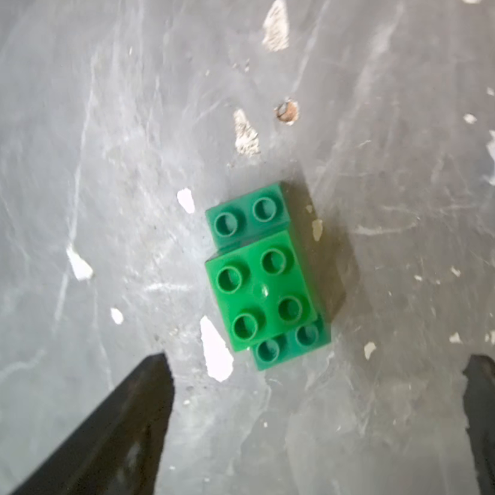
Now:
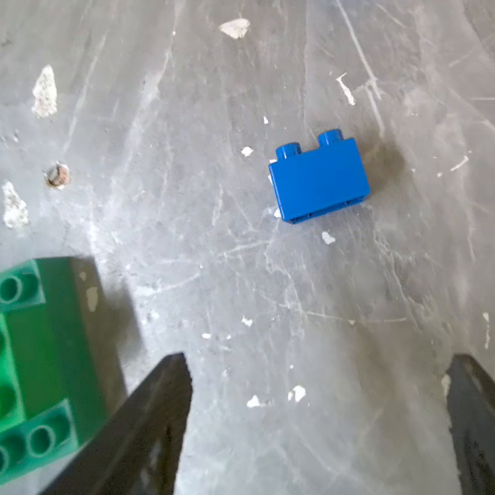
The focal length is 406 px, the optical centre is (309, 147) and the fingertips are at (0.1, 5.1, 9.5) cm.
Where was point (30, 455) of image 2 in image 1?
[293, 347]
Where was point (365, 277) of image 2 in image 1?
out of view
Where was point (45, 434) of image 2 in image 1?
[304, 332]
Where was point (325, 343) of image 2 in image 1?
out of view
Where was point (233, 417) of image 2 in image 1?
[436, 347]
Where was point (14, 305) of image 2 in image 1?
[269, 225]
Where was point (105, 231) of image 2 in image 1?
[331, 171]
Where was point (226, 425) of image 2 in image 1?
[430, 352]
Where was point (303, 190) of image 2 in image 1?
out of view
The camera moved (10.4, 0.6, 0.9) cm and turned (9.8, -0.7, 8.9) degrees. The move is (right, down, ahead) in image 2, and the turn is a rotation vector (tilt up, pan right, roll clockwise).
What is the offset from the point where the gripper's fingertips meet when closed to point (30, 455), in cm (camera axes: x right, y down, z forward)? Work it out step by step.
Same point in image 1: (293, 347)
Lens distortion: small
Corrected for the turn = (293, 347) rotated by (-9.8, 0.7, -8.9) degrees = (337, 442)
Disparity in x = 337 − 30 = 307 px
Pixels from centre = 337 − 309 = 28 px
Depth = (focal length × move right − pixels from centre × move ahead) / disparity = (406 × 10.4 − 28 × 0.9) / 307 = (4222.4 − 25.2) / 307 = 4197.2 / 307 = 13.7 cm
Right of the camera ≈ -9.5 cm
Down from the camera ≈ 9.8 cm
Offset = (right, down, depth) − fingertips = (-9.5, 9.8, 13.7) − (0.1, 5.1, 9.5) = (-9.6, 4.7, 4.2) cm
Would closing now pinch that exact spot? no
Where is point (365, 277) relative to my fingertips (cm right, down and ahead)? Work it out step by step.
Same point in image 1: out of view, so can't triangulate
Depth by eye ≈ 16.5 cm
Right of the camera ≈ 2.3 cm
Down from the camera ≈ 5.0 cm
Offset = (right, down, depth) − fingertips = (2.3, 5.0, 16.5) − (0.1, 5.1, 9.5) = (2.2, -0.1, 7.0) cm
Would closing now pinch that exact spot? no
